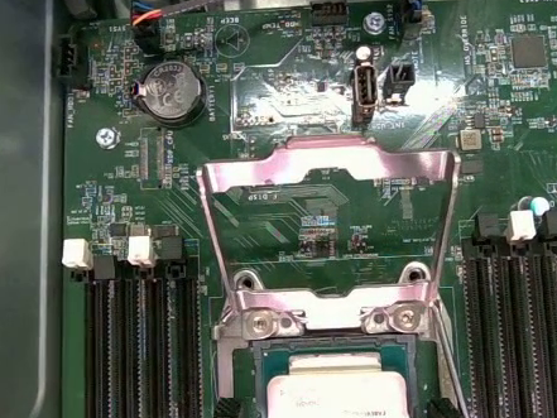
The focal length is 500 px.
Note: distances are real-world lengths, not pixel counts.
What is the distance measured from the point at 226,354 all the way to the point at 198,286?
0.078 feet

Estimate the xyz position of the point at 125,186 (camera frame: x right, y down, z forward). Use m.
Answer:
(-0.052, -0.008, 0.174)

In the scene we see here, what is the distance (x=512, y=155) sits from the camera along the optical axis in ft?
0.538

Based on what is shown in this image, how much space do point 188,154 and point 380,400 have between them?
3.99 inches

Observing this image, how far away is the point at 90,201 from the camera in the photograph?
175 mm

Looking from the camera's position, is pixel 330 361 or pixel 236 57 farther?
pixel 236 57

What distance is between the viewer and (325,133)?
6.72 inches

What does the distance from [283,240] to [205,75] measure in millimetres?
64

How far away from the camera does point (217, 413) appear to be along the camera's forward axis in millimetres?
136

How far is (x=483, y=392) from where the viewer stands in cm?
15.5

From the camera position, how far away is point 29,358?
6.21 inches

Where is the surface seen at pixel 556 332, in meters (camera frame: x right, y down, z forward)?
(0.087, 0.039, 0.152)

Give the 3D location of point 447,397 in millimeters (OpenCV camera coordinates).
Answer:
(54, 60, 156)

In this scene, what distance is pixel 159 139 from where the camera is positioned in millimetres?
175

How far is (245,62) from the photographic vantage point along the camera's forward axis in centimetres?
17.5

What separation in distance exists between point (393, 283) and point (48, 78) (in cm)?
13.6

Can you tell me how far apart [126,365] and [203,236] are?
0.160 feet

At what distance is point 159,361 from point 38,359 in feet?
0.125

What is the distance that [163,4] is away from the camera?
19.6 cm
